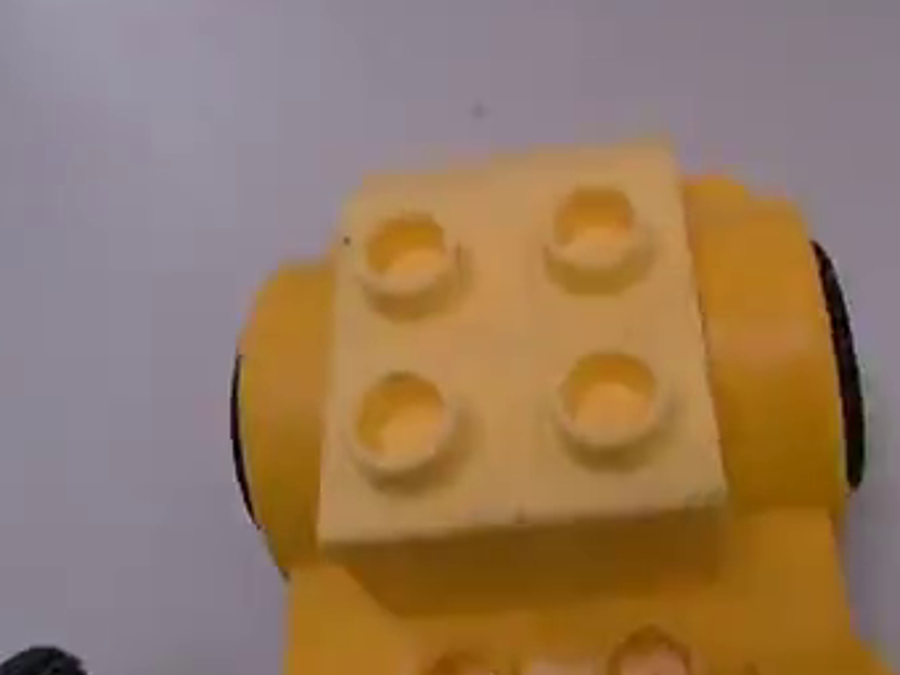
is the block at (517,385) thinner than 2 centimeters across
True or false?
false
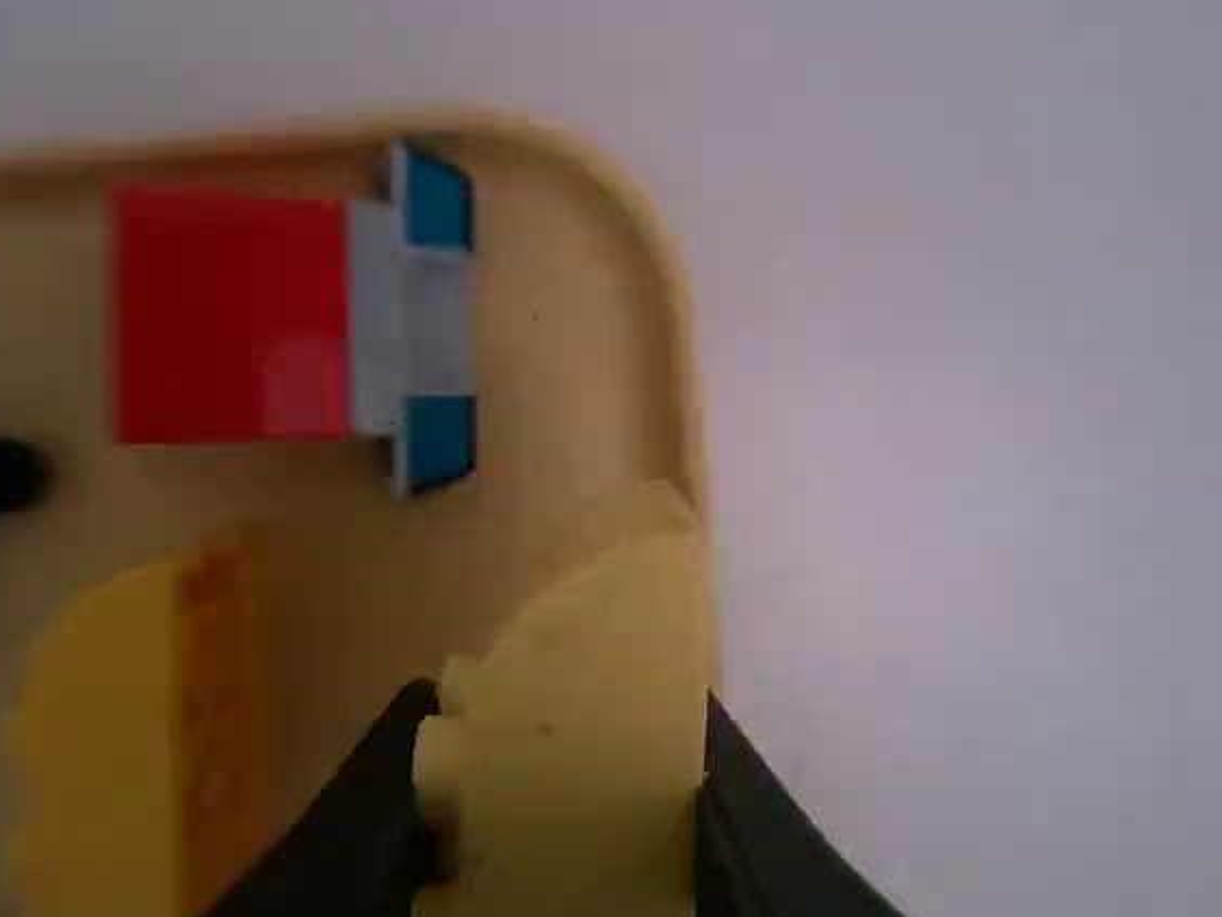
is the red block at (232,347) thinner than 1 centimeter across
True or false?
false
